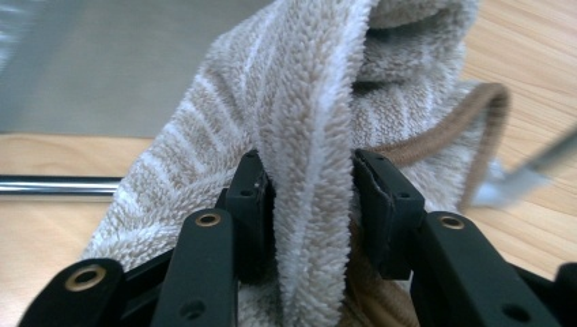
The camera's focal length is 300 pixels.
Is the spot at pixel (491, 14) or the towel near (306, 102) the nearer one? The towel near (306, 102).
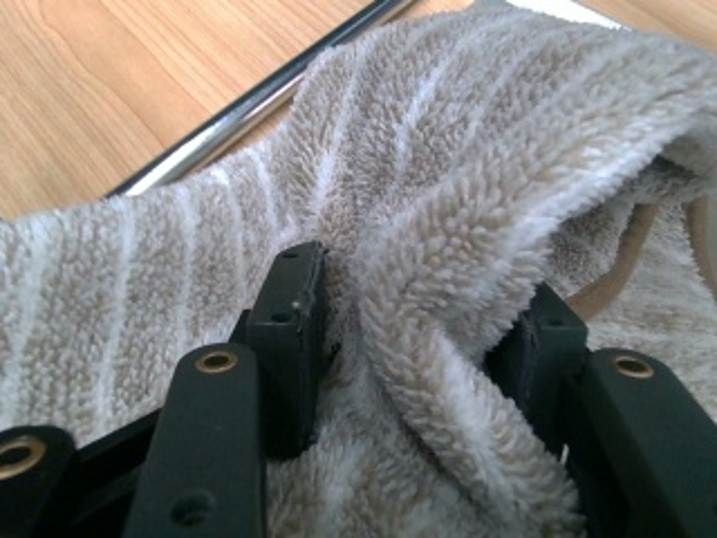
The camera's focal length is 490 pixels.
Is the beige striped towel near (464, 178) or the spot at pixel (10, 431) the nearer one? The spot at pixel (10, 431).
